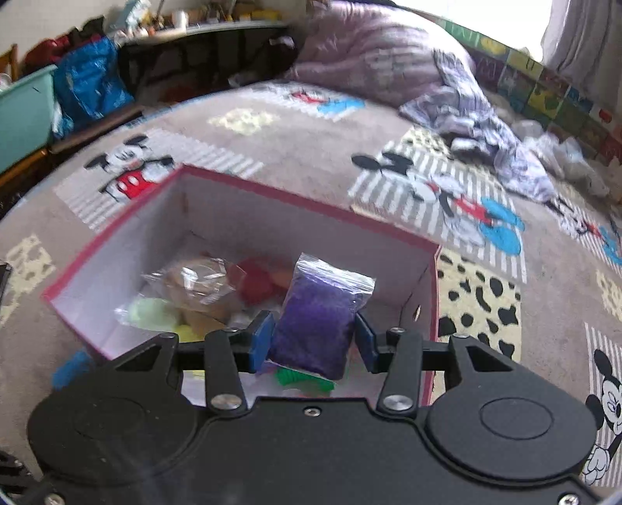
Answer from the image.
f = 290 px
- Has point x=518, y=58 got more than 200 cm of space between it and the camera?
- no
